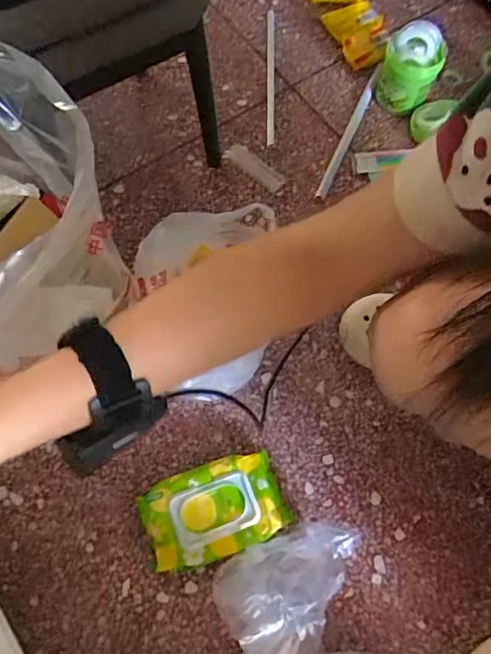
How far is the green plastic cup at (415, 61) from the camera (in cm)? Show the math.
Edge pixels: (432, 22), (388, 111)
Physical span ≈ 17.3 cm
Apparent span = sqrt((432 - 388)^2 + (111 - 22)^2) = 99 px
Focal length ≈ 530 px
Depth = focal length * physical span / apparent span = 530 * 17.3 / 99 = 92.6 cm
